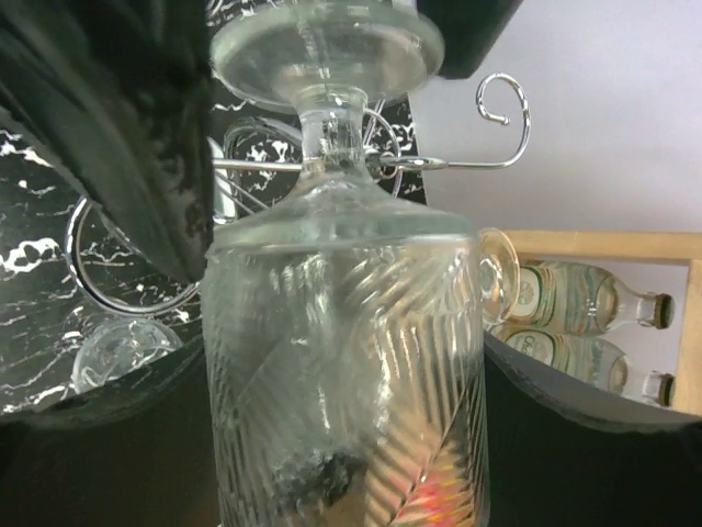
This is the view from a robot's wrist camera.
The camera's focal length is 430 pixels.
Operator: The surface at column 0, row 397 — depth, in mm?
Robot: Roughly 382 mm.
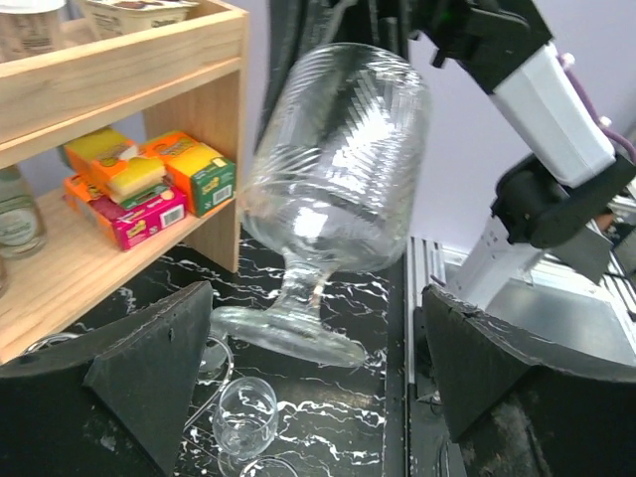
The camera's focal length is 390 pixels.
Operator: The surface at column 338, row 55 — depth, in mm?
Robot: Roughly 153 mm.
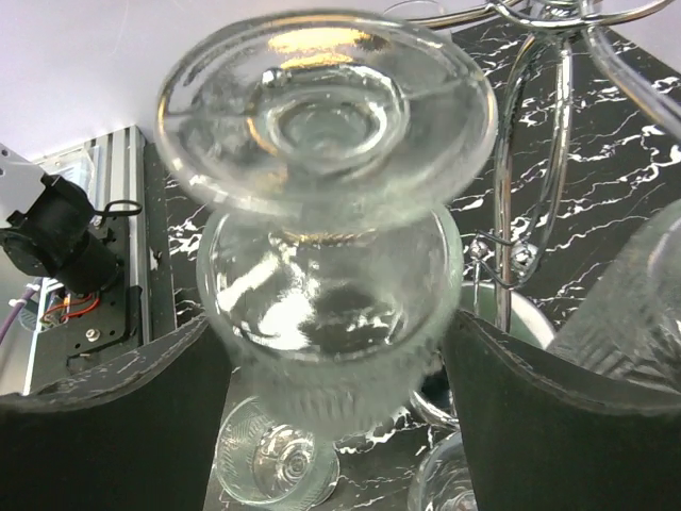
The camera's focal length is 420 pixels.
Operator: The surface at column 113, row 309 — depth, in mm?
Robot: Roughly 471 mm.
